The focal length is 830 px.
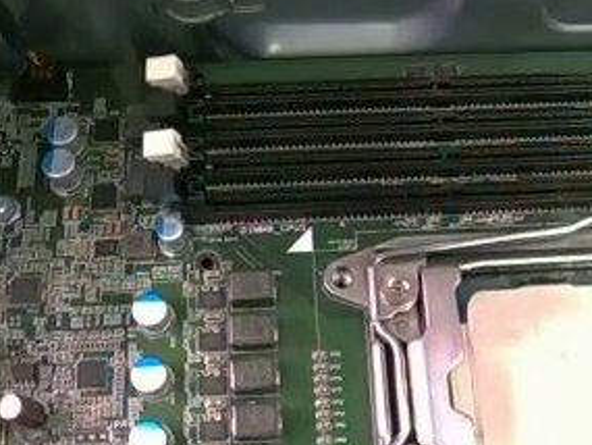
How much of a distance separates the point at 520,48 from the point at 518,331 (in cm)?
8.3

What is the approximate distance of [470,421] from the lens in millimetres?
179

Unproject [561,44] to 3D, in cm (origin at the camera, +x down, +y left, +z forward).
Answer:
(-4.8, -7.3, 22.3)

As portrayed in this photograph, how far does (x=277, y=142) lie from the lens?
8.25 inches

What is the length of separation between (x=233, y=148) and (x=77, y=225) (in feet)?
0.140

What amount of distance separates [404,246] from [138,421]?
0.074m

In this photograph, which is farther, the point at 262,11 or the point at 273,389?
the point at 262,11

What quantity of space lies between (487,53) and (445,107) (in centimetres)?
2.2

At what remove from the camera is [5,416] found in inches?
6.88

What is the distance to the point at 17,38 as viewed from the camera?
0.198 metres

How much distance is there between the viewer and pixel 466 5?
208mm

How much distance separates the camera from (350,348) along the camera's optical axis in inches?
7.54

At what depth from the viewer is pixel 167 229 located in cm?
19.3

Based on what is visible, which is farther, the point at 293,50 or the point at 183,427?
the point at 293,50

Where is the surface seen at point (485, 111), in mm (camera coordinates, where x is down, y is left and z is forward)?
(-28, -49, 211)

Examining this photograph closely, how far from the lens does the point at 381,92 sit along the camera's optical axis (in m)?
0.213
